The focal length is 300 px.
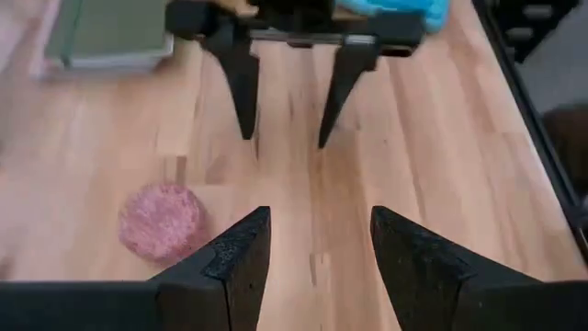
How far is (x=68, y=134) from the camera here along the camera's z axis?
0.976 ft

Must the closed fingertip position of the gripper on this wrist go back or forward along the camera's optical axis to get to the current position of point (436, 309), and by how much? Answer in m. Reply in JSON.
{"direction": "back", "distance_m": 0.043}

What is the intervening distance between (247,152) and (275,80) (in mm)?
100

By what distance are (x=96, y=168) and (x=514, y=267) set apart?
0.393 meters

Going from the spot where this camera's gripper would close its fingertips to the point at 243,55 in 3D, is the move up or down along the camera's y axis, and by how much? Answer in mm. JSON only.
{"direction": "up", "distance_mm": 105}

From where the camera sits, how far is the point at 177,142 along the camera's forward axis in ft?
0.985

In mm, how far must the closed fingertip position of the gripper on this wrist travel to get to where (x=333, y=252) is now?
158

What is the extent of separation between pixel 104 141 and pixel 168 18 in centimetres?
15.4

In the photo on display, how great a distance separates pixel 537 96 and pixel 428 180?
0.646 ft

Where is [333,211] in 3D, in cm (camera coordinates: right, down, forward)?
(3.4, 4.0, 27.4)

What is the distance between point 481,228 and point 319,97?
0.687ft

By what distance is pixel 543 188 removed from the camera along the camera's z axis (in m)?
0.294

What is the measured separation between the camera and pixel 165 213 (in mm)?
229

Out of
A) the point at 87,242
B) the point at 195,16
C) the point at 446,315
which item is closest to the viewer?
the point at 446,315

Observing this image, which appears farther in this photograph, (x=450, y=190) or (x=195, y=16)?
(x=450, y=190)

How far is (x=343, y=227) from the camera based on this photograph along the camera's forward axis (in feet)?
0.877

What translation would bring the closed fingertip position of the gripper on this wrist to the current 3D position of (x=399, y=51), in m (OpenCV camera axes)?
(0.059, -0.098, 0.090)

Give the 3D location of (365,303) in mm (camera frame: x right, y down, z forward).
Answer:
(55, 109, 239)

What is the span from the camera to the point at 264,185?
0.927ft

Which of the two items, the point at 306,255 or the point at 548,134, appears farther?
the point at 548,134

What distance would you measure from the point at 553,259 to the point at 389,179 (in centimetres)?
15.8

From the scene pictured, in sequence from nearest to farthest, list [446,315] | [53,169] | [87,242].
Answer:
[446,315]
[87,242]
[53,169]

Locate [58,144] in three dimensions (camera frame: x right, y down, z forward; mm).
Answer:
(-236, -24, 292)

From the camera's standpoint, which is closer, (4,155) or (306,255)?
(306,255)

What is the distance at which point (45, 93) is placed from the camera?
320 millimetres

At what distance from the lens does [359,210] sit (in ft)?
0.905

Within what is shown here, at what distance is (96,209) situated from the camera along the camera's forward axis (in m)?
0.264
